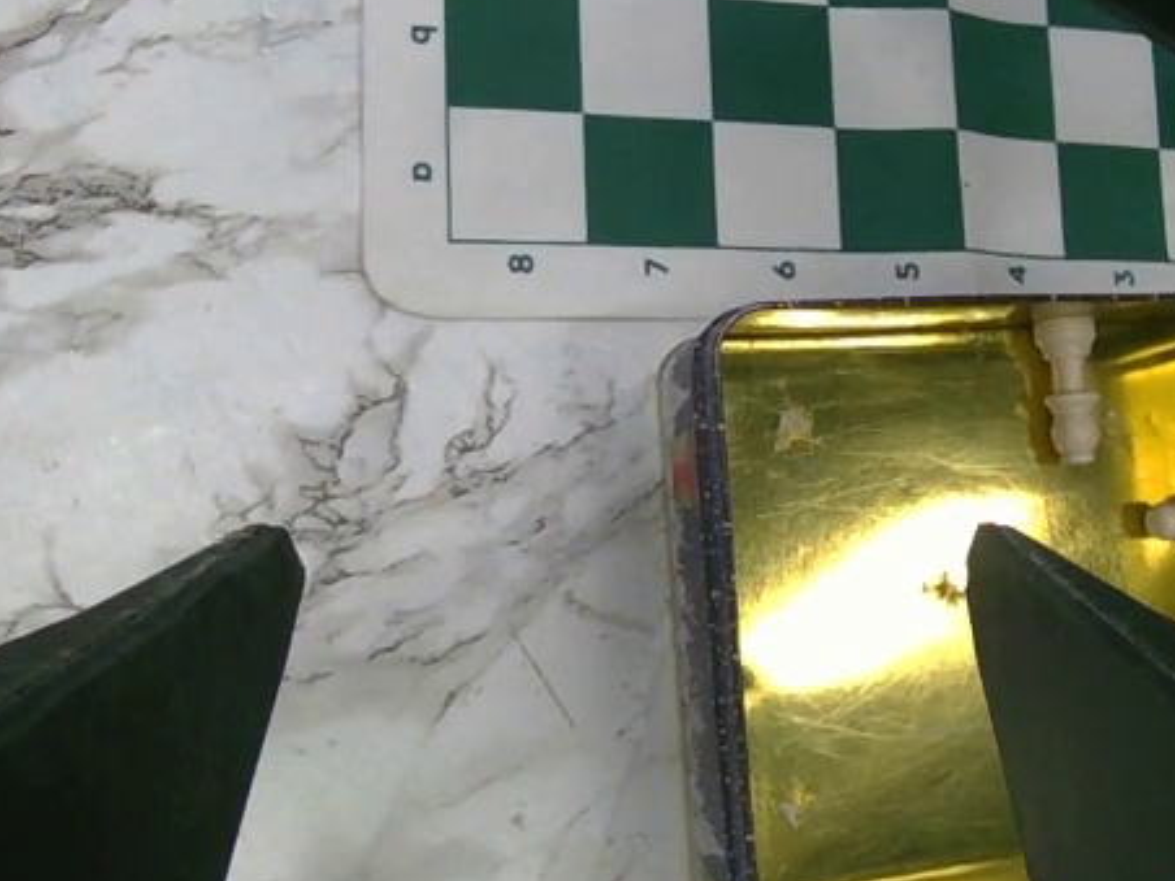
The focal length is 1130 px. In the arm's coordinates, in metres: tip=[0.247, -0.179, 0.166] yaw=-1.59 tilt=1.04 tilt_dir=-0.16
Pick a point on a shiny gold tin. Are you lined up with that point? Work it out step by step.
Shiny gold tin: at (853, 409)
Spot straight below the gripper: (516, 564)
Offset right in the picture: about 0.094 m
Offset up in the picture: about 0.043 m
Picture right, in the arm's axes = (cos(yaw), sin(yaw)) = (cos(-1.59), sin(-1.59)) = (-0.019, -1.000)
Picture up, in the arm's axes = (-sin(yaw), cos(yaw)) = (1.000, -0.019)
Move = offset right * picture right + offset up * picture up = 0.094 * (-0.019, -1.000) + 0.043 * (1.000, -0.019) = (0.041, -0.095) m
Goal = tip + move = (0.247, -0.179) + (0.041, -0.095) = (0.288, -0.274) m
Length of the move = sqrt(0.041^2 + (-0.095)^2) = 0.103 m
Lined up (within 0.02 m)? 0.103 >= 0.02, so no
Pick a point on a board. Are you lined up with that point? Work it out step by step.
Board: at (677, 133)
Spot straight below the gripper: (516, 564)
Offset right in the picture: about 0.043 m
Offset up in the picture: about 0.119 m
Picture right, in the arm's axes = (cos(yaw), sin(yaw)) = (cos(-1.59), sin(-1.59)) = (-0.019, -1.000)
Picture up, in the arm's axes = (-sin(yaw), cos(yaw)) = (1.000, -0.019)
Move = offset right * picture right + offset up * picture up = 0.043 * (-0.019, -1.000) + 0.119 * (1.000, -0.019) = (0.118, -0.045) m
Goal = tip + move = (0.247, -0.179) + (0.118, -0.045) = (0.365, -0.224) m
Length of the move = sqrt(0.118^2 + (-0.045)^2) = 0.126 m
Lined up (within 0.02 m)? 0.126 >= 0.02, so no
